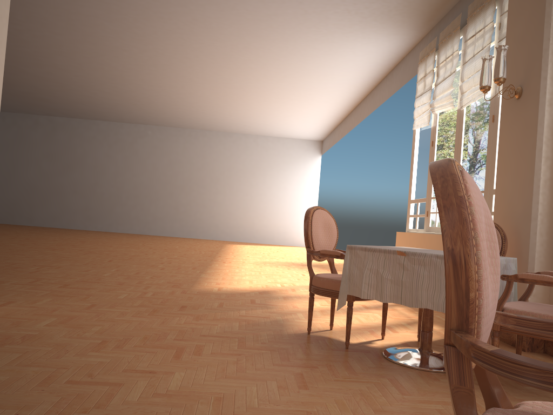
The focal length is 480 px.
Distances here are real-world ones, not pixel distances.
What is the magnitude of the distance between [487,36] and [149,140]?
14053mm

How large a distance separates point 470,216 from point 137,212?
1748 cm

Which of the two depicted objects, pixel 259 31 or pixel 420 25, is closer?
pixel 420 25

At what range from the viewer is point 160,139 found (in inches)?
690

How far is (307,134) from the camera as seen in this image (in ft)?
55.3

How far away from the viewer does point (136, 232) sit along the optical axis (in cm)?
1741

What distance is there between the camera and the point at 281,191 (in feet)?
58.4

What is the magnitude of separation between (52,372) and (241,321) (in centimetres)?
165

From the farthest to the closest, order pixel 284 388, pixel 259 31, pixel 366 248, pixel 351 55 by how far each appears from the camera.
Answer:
1. pixel 351 55
2. pixel 259 31
3. pixel 366 248
4. pixel 284 388

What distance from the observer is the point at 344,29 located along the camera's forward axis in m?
7.78

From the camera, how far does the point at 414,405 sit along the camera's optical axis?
2.18 metres

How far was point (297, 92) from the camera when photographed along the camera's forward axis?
11.6 meters

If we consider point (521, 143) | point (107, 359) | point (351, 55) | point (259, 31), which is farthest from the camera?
point (351, 55)

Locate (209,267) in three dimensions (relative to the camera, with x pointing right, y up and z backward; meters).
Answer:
(-1.06, -0.86, -7.55)

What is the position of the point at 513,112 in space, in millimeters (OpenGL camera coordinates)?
(1896, 805, -3834)

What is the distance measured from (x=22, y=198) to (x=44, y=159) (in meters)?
1.57

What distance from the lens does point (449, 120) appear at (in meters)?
6.33

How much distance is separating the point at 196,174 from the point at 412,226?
11.5 metres

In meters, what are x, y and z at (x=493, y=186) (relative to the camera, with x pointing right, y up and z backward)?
(2.28, 0.28, -5.03)

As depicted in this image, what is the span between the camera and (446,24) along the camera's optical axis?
6916 millimetres

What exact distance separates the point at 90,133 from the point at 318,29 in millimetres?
12054

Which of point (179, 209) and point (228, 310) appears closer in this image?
point (228, 310)

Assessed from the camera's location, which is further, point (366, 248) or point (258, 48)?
point (258, 48)
